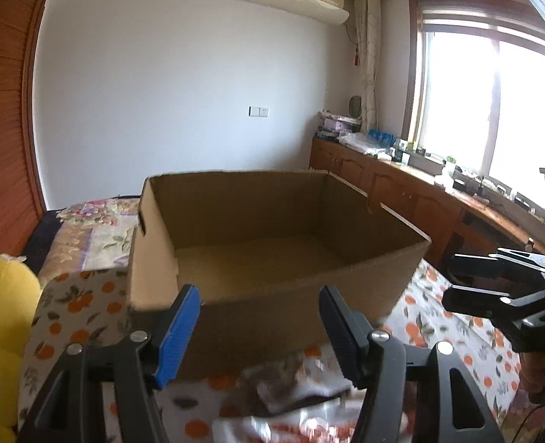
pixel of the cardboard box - column 285, row 243
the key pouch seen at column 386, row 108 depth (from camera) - key pouch not visible
